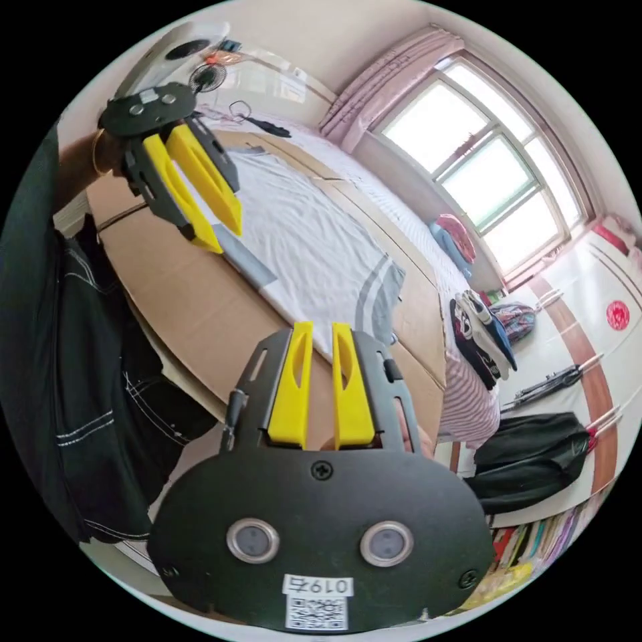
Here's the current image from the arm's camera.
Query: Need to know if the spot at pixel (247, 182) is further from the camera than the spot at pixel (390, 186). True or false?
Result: False
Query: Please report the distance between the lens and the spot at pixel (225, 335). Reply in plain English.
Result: The depth is 254 millimeters.
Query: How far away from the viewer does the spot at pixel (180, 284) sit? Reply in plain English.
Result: 243 millimeters from the camera.
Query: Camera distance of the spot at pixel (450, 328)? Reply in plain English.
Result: Estimated at 869 millimeters.
